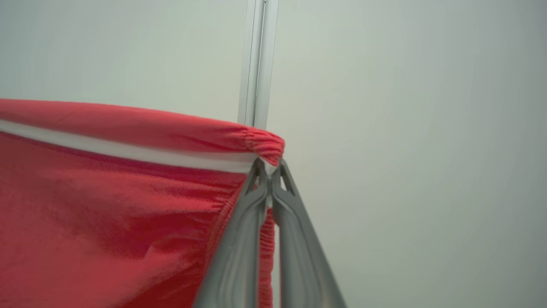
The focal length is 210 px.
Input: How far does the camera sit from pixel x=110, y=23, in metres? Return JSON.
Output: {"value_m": 0.577}
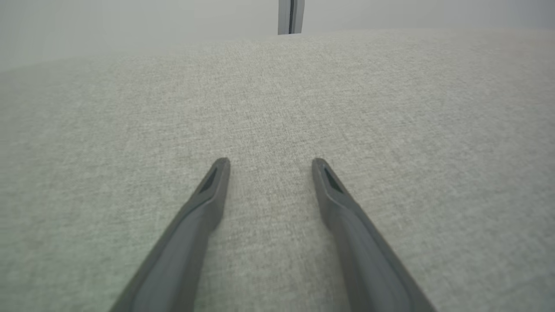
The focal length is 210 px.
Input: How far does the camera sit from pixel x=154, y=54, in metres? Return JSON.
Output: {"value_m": 0.205}
